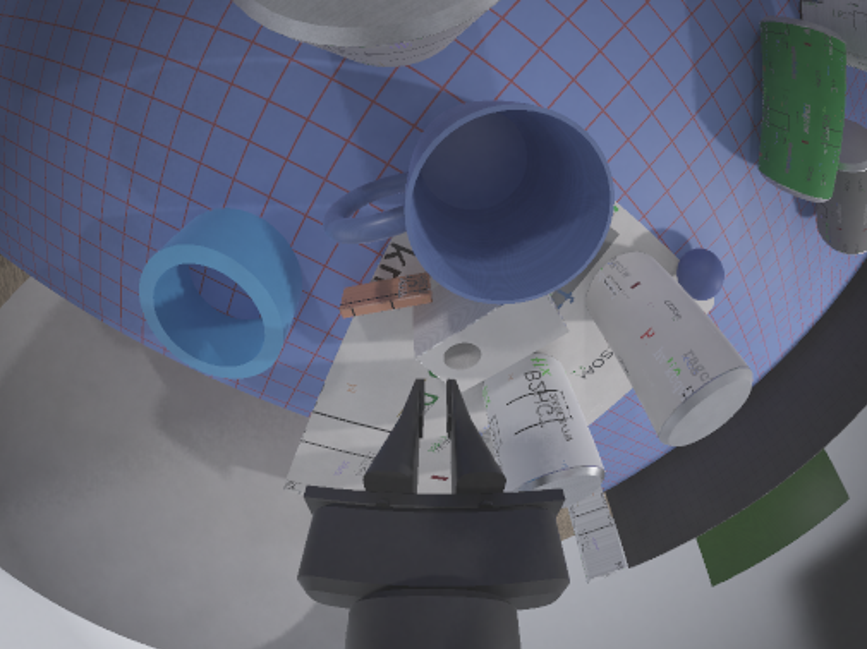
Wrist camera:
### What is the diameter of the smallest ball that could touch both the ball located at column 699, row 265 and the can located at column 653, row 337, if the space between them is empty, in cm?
1.0

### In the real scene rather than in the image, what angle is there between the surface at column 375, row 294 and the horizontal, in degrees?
89

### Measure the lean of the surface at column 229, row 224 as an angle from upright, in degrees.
0

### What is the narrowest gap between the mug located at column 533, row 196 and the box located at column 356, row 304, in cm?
4.2

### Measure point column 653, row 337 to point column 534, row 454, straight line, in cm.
10.2

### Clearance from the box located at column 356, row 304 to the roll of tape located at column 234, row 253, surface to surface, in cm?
2.9

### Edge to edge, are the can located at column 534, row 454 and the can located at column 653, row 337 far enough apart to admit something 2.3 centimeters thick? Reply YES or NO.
YES

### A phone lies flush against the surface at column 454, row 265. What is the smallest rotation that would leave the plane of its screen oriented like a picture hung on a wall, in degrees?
2

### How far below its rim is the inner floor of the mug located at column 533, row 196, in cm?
8.1

